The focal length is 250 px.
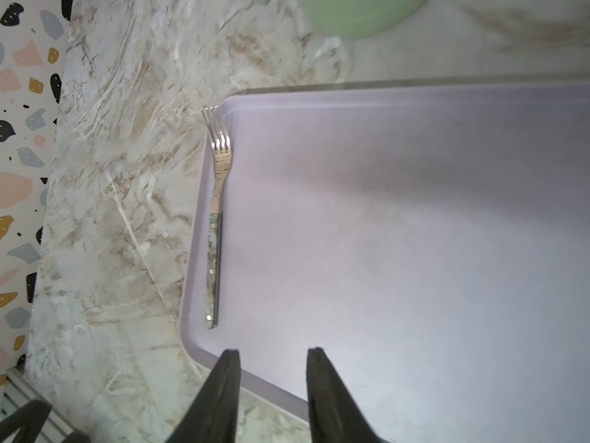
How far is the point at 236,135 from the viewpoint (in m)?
0.261

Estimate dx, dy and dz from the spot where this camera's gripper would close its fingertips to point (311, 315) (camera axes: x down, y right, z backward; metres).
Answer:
(0.030, 0.022, -0.134)

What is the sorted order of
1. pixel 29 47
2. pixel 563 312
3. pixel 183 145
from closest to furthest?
pixel 563 312, pixel 183 145, pixel 29 47

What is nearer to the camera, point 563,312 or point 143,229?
point 563,312

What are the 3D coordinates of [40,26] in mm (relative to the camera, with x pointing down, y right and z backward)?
(-308, -431, -380)

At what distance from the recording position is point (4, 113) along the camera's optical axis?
14.12 inches

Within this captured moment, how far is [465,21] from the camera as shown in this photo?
0.660 ft

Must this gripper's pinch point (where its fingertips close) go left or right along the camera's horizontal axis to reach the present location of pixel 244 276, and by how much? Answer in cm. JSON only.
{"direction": "left", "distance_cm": 4.5}

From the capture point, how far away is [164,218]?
29.5cm

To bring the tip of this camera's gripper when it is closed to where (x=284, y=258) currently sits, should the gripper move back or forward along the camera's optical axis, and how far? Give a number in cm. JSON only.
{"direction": "forward", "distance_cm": 14.4}

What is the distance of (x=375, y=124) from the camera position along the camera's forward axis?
0.712 ft

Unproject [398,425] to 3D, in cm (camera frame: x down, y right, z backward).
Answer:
(15.0, 8.1, -20.4)

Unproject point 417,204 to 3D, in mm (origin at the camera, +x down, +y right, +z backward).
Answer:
(-13, 95, -205)

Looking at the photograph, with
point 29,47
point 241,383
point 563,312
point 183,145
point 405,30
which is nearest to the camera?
point 563,312

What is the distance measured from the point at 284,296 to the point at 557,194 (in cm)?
21.0

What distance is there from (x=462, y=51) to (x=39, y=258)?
622 mm

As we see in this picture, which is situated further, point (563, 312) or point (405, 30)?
point (405, 30)

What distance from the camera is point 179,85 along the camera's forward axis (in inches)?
11.58

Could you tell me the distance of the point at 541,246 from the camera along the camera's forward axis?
18.1cm

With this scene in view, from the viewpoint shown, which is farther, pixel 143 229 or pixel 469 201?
pixel 143 229

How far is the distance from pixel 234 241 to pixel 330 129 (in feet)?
0.460

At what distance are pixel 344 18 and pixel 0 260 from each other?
2.015ft

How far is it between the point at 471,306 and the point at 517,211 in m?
0.070

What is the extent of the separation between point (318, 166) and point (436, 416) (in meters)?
0.206

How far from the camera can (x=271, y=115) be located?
249 millimetres

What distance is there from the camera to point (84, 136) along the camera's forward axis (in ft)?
1.162

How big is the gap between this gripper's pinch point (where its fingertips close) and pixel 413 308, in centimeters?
14.7
